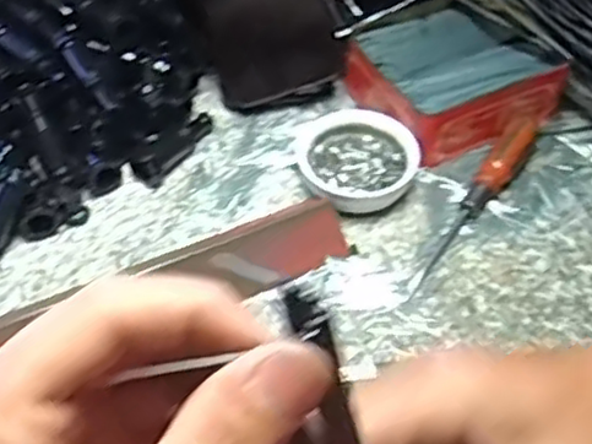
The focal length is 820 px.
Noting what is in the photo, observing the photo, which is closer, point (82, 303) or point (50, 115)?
point (82, 303)

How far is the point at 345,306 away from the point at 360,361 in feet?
0.126

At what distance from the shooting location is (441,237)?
0.504 metres

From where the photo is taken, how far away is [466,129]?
0.537m

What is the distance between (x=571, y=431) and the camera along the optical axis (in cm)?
24.4

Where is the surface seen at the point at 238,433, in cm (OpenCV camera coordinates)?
(-1.2, 4.3, 16.6)

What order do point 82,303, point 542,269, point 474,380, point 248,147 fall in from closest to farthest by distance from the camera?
point 82,303, point 474,380, point 542,269, point 248,147

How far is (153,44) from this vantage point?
577 mm

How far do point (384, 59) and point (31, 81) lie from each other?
232 mm

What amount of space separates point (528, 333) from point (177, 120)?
0.262 metres

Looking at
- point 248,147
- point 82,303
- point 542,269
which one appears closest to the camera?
point 82,303

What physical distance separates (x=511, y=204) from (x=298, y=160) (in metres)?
0.139

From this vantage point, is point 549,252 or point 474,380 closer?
point 474,380

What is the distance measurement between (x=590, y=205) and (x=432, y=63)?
138 mm

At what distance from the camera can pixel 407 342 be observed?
1.506ft

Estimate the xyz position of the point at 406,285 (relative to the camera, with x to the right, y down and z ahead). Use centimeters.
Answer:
(6.4, 3.7, 48.2)

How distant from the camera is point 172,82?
55.7cm

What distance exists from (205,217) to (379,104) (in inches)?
5.52

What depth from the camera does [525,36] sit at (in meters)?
0.560

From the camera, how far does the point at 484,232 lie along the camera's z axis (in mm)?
509

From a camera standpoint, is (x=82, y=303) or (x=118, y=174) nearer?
(x=82, y=303)

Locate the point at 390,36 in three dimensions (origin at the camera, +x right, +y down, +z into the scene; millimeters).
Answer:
(64, -127, 564)

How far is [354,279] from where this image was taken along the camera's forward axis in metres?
0.486
